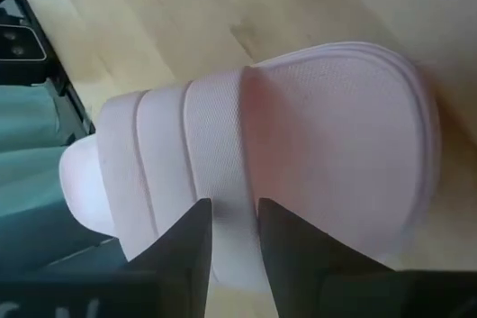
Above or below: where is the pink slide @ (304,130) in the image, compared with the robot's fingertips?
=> Above.
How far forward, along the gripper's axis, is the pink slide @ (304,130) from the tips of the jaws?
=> ~0.9 in.
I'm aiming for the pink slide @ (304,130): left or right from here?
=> Right.
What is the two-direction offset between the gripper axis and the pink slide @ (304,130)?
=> Right: 1.1 in / up: 0.9 in.
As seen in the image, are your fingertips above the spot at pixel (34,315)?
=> Yes.
